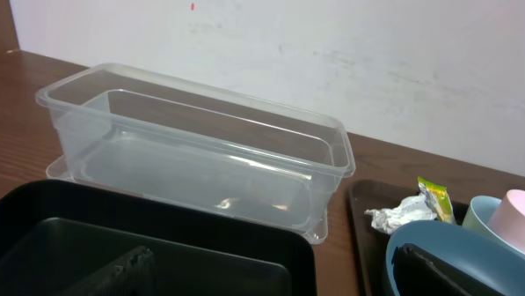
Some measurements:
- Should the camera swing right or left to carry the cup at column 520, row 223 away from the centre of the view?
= left
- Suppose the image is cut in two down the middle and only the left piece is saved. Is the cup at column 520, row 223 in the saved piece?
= no
